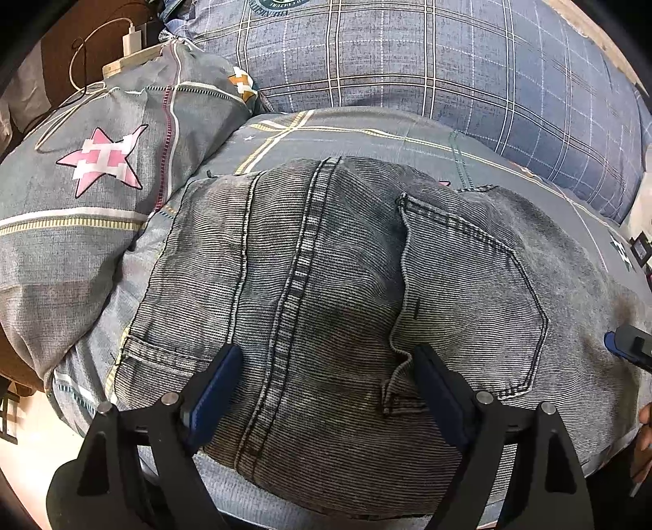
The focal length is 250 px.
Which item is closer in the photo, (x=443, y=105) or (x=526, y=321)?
(x=526, y=321)

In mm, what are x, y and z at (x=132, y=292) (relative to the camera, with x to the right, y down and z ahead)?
(-144, 10, 147)

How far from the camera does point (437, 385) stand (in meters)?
0.08

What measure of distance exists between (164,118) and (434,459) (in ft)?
1.15

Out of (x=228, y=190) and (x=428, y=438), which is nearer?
(x=428, y=438)

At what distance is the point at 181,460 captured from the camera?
0.142 feet

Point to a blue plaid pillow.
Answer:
(407, 54)

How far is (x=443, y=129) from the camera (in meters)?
0.31

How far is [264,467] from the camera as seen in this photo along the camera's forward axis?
0.250 ft

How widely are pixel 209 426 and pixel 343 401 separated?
0.05 metres

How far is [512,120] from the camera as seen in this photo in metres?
0.28

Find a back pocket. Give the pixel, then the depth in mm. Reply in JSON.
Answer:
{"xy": [468, 301], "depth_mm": 116}

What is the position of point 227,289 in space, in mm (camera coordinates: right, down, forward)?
(-49, 5, 118)

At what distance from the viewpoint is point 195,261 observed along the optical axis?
0.13 m

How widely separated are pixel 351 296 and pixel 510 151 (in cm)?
46.7

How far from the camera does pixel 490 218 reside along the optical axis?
136 mm

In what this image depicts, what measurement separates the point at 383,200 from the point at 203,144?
236mm

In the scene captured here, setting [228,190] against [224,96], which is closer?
[228,190]

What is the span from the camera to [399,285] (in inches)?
4.37
